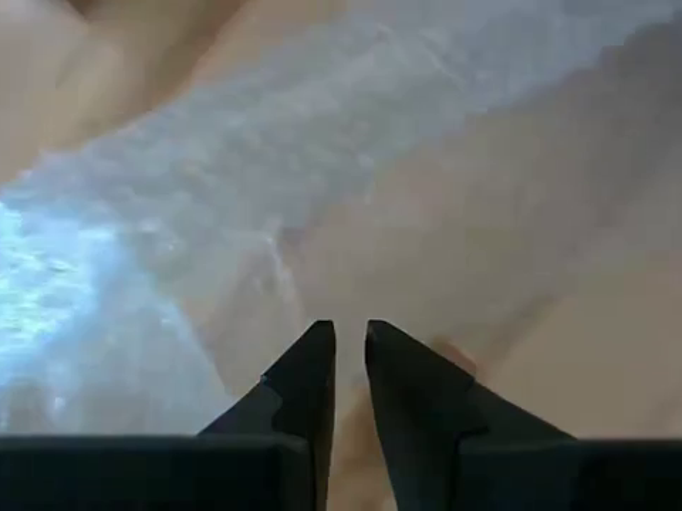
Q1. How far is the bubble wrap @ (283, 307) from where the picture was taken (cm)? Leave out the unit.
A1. 24.9

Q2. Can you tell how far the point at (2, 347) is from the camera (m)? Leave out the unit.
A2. 0.244

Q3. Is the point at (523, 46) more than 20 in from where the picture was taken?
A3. no

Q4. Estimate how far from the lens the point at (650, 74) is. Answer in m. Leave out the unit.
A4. 0.252

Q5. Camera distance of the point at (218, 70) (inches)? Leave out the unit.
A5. 9.7

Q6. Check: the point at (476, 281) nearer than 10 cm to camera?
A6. no

